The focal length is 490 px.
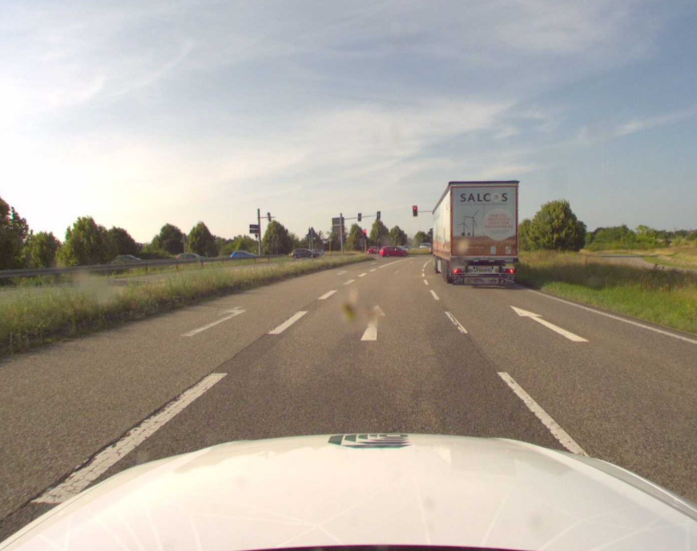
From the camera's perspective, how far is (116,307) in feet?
36.2

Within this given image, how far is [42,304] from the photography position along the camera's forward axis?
9.61 meters

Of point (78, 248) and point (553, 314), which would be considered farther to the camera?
point (78, 248)

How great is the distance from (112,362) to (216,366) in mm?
1553

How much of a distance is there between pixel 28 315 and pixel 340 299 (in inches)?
319

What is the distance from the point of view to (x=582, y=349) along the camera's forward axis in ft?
24.0

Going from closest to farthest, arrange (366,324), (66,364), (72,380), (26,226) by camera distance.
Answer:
(72,380) → (66,364) → (366,324) → (26,226)

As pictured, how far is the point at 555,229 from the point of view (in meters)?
58.6

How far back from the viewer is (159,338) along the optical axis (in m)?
8.66

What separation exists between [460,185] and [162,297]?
1099 centimetres

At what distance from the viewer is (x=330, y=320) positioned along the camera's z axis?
35.0 feet

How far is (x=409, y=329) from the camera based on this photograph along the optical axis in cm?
913

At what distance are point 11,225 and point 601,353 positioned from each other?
27290 mm

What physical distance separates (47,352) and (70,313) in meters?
2.31

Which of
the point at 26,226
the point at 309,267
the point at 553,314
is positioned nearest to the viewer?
the point at 553,314

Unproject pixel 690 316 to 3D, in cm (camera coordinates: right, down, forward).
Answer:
(683, 81, 959)

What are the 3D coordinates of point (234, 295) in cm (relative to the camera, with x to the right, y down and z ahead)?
(-384, 64, 1671)

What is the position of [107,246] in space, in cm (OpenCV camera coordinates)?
(-1989, -239, 4088)

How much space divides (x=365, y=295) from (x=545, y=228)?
49.8m

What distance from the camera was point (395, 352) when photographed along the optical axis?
285 inches

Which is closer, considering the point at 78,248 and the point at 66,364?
the point at 66,364

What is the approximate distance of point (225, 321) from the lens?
35.1 feet

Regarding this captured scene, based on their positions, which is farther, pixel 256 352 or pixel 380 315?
pixel 380 315
